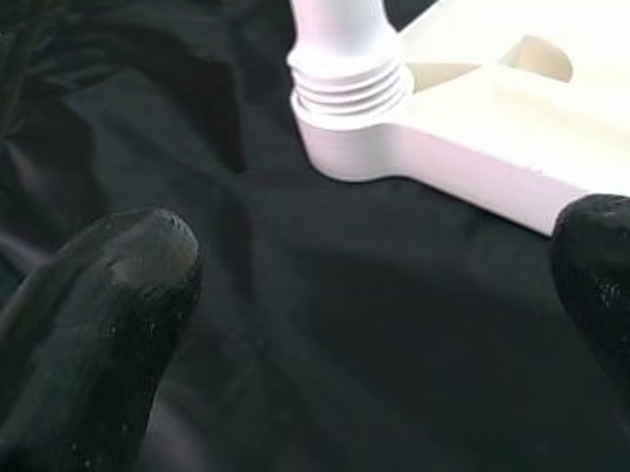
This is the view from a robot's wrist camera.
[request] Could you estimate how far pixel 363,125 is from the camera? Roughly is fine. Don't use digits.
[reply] ten inches
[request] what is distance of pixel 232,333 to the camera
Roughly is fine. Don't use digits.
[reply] ten inches
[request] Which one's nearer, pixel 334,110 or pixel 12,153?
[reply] pixel 334,110
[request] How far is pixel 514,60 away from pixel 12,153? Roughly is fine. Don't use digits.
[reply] ten inches
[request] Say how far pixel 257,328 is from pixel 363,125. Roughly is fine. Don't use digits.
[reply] three inches
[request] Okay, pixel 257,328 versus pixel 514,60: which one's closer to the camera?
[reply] pixel 257,328
